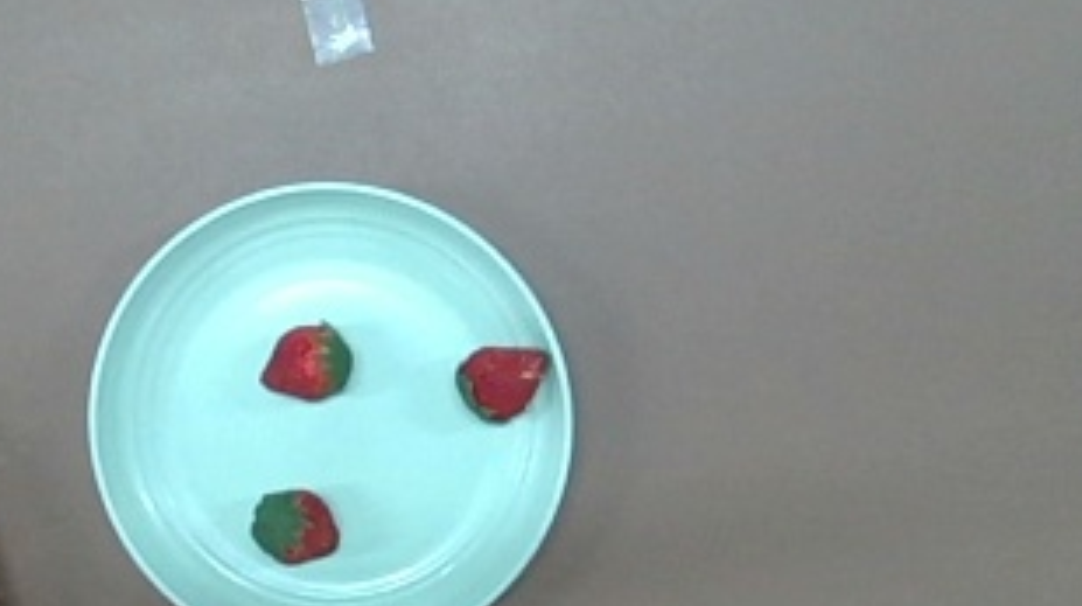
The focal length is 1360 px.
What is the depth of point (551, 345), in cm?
54.7
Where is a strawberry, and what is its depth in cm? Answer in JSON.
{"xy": [502, 376], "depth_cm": 54.2}
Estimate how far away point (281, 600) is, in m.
0.58
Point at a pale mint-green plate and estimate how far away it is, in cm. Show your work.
Pixel: (449, 499)
Edges: (89, 422), (572, 422)
Size in pixels = 572 - 89 = 483 px
Real size ≈ 19.8 cm
Distance from the camera = focal length * real size / size in pixels = 1360 * 19.8 / 483 = 55.8 cm
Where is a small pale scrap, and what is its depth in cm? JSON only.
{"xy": [337, 29], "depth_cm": 56.0}
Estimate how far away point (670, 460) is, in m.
0.57
